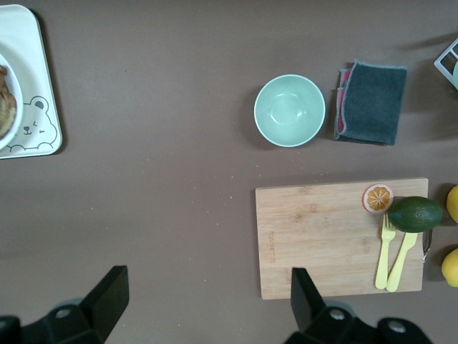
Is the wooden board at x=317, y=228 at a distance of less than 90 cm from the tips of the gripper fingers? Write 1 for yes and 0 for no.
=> 1
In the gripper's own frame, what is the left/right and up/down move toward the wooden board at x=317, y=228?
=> right: 18.5 cm, down: 9.4 cm
